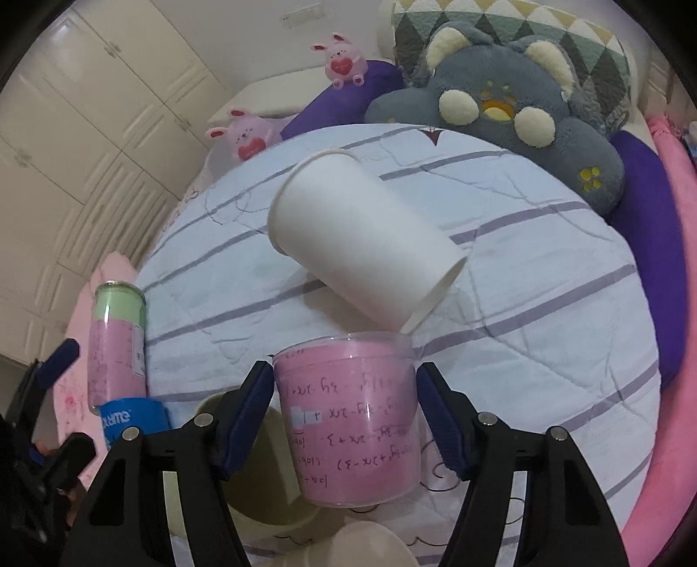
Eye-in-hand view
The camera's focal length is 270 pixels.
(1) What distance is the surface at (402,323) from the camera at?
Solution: 111 mm
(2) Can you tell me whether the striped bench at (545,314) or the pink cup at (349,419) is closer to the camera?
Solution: the pink cup
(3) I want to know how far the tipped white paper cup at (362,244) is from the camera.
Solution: 110 mm
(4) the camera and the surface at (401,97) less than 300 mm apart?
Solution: no
